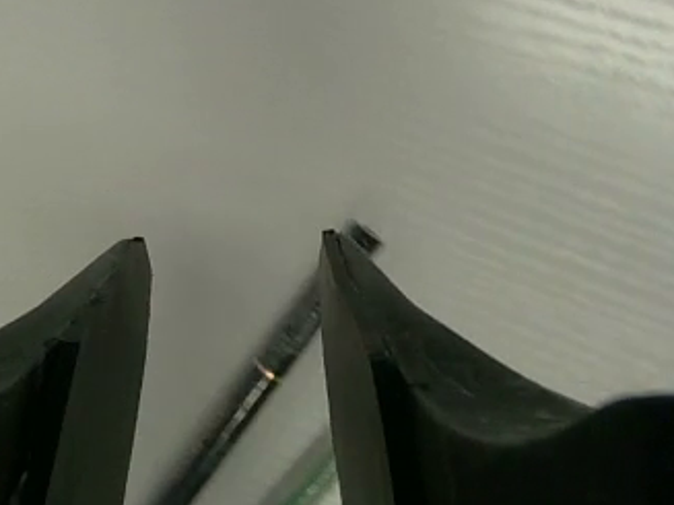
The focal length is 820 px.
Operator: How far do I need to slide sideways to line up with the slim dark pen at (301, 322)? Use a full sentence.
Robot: For the fingers to line up with the slim dark pen at (301, 322), the hand should shift 0.017 m to the right.
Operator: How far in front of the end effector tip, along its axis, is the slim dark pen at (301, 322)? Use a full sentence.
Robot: Moving straight along its axis, the tool tip reaches the level of the slim dark pen at (301, 322) after 0.030 m.
